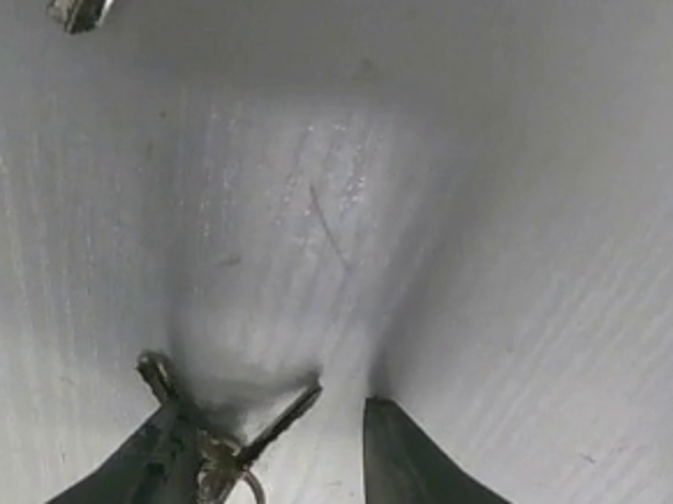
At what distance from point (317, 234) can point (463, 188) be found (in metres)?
0.020

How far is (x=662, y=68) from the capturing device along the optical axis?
102mm

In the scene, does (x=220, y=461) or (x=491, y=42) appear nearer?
(x=491, y=42)

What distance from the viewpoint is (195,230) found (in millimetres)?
121

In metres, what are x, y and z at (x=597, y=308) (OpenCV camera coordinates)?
(0.037, 0.008, 0.130)

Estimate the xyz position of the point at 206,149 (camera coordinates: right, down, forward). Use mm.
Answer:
(-16, -13, 111)

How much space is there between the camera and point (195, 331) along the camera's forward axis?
0.443ft

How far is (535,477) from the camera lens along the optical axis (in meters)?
0.161

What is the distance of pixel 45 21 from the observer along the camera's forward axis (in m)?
0.099

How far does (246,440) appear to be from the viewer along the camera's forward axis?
155 mm

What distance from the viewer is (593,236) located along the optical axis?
0.395 feet

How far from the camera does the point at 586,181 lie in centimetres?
11.4

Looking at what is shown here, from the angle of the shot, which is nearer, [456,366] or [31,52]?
[31,52]

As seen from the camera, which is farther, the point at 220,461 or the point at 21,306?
the point at 220,461

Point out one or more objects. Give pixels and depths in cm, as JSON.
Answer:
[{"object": "table", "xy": [657, 98], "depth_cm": 10.5}]

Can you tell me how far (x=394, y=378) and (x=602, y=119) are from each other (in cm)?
5.4

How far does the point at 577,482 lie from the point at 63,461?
0.094 m

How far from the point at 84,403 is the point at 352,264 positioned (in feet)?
0.184
